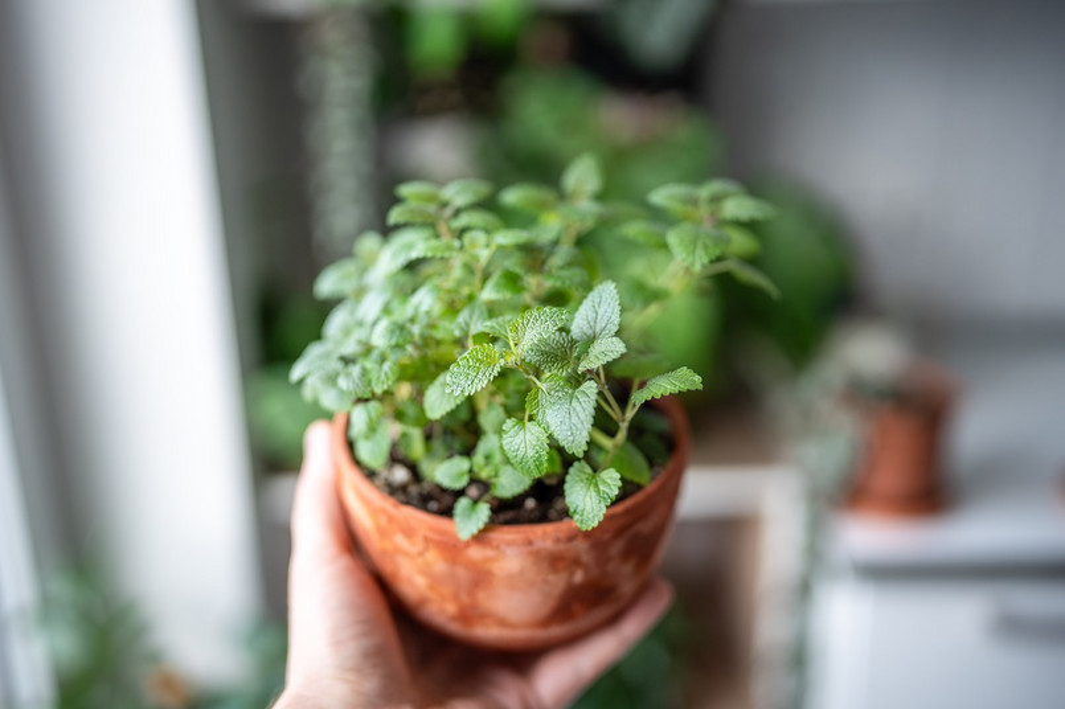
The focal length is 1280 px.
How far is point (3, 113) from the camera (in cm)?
69.0
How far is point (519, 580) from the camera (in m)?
0.450
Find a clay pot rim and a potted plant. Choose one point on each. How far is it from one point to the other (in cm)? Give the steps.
Clay pot rim: at (531, 527), depth ≈ 43.9 cm
Potted plant: at (513, 394), depth ≈ 46.2 cm
Gap in the image plane ≈ 4.5 cm
Depth gap = 46.2 − 43.9 = 2.3 cm
Distance = √(gap in the image plane² + depth gap²) = √(4.5² + 2.3²) = 5.1 cm
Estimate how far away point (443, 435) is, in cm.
48.1
